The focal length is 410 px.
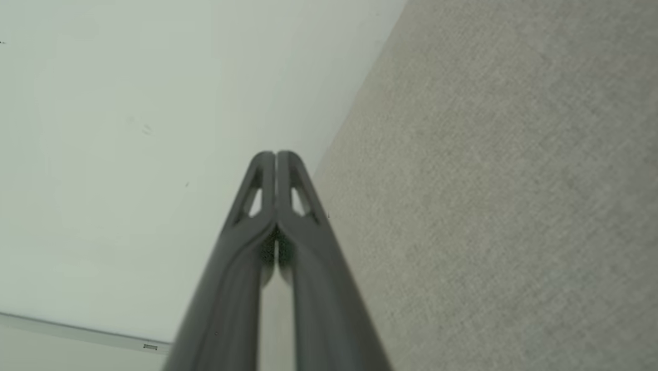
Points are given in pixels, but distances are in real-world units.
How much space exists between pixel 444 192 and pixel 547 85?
3.17 inches

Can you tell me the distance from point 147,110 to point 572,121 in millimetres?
616

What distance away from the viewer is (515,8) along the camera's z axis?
230 millimetres

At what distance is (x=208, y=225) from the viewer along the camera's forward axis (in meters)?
0.823

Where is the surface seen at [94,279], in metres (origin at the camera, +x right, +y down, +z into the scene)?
(-0.549, 0.223, 0.915)

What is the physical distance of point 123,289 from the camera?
0.949 meters

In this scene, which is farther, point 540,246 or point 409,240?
point 409,240

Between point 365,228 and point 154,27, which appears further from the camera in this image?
point 154,27

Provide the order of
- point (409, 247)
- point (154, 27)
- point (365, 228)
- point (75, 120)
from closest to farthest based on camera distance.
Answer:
point (409, 247) → point (365, 228) → point (154, 27) → point (75, 120)

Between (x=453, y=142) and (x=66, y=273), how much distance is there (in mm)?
961

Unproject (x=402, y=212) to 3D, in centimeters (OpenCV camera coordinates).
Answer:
(4.9, 1.7, 29.2)

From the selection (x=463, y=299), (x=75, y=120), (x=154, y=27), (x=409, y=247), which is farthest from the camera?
(x=75, y=120)

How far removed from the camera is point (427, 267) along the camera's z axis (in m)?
0.256

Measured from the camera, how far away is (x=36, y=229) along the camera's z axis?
0.798 meters

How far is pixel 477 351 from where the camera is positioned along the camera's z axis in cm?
21.3

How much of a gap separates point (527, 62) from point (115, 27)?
0.556 meters

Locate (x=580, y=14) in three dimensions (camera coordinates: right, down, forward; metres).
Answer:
(0.114, -0.078, 0.192)

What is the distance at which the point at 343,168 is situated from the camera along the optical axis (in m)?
0.418

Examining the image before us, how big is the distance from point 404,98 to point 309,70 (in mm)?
323

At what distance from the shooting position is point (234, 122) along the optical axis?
669mm

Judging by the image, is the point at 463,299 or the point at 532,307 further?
the point at 463,299

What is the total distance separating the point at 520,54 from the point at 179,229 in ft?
2.462

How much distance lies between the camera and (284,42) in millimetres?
585
